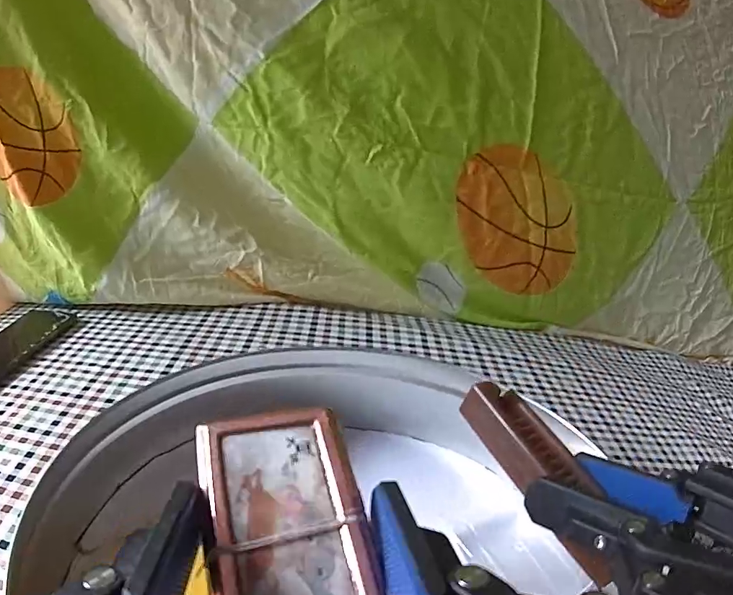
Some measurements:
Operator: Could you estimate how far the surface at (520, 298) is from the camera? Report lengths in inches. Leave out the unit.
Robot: 19.0
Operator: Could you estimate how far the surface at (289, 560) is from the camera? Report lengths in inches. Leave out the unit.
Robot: 3.5
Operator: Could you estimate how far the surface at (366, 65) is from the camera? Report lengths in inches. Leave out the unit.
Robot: 14.4
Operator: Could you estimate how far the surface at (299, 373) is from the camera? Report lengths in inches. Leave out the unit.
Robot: 10.1
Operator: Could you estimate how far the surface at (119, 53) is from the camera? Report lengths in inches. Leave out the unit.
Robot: 13.2
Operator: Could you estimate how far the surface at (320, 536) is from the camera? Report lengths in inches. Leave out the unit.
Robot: 3.8
